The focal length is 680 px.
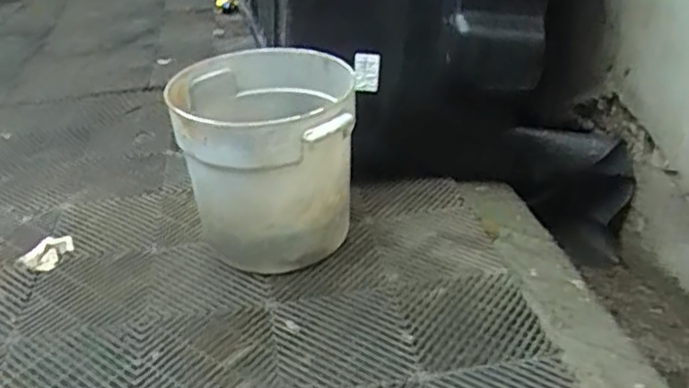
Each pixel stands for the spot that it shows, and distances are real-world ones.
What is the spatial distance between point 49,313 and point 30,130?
81.9 cm

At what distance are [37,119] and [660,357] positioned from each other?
1.64 meters

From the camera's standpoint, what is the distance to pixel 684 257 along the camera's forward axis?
1270 mm

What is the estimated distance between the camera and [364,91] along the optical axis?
1.31 meters

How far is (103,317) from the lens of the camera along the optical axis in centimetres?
108.3

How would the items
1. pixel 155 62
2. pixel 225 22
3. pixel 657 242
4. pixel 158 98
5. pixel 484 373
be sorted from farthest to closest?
1. pixel 225 22
2. pixel 155 62
3. pixel 158 98
4. pixel 657 242
5. pixel 484 373

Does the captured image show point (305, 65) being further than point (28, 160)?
No

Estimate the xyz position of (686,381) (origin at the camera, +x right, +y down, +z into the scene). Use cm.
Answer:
(58.7, 32.1, 115.9)

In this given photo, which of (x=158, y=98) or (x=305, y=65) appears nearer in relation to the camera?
(x=305, y=65)

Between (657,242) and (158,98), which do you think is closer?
(657,242)

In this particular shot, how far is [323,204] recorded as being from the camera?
1.12 m

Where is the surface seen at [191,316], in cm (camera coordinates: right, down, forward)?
(-24.7, 19.8, 108.9)

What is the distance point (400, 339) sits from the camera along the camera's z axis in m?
1.03

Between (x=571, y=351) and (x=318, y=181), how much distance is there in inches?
18.20

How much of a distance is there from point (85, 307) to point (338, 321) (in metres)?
0.42

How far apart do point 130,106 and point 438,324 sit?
1.13 m

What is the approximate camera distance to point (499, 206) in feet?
4.33

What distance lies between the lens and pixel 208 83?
4.089ft

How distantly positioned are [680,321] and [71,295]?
42.67 inches

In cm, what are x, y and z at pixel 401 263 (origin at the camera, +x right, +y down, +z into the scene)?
(10.0, 12.2, 118.4)

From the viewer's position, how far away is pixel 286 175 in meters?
1.03

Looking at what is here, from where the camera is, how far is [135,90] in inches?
73.97

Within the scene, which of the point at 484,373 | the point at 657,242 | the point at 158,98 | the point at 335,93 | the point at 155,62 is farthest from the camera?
the point at 155,62
